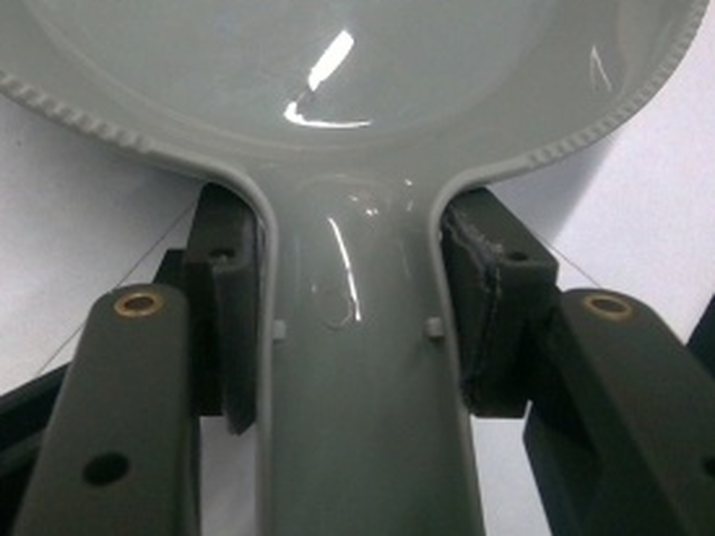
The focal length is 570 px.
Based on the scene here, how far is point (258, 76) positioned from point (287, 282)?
0.163ft

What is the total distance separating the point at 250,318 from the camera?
0.261 ft

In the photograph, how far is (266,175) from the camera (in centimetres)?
10.1

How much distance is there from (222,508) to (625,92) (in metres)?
0.110

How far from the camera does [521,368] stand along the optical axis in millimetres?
83

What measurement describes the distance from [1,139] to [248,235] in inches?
2.53

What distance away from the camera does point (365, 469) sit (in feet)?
0.266

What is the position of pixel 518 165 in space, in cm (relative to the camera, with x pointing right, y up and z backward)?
(2.8, 1.8, -10.1)

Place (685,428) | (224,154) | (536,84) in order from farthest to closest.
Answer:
(536,84) > (224,154) > (685,428)

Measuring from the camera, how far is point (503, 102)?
4.78 inches

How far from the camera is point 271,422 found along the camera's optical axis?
0.083 m

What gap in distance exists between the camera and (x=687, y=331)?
139 mm

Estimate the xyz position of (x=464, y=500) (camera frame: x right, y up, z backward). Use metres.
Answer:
(0.015, -0.033, -0.080)

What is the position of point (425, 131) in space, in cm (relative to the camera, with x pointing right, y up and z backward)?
(1.4, 2.8, -11.9)

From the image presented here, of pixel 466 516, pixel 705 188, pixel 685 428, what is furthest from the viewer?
pixel 705 188

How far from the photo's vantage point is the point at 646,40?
0.119m

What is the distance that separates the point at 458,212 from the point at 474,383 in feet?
0.090

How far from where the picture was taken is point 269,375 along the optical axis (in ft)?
0.277

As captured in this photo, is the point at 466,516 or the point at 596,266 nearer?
the point at 466,516

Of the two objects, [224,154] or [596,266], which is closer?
[224,154]

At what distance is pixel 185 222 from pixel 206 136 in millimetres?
19

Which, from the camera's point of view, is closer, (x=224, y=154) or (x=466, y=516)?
(x=466, y=516)
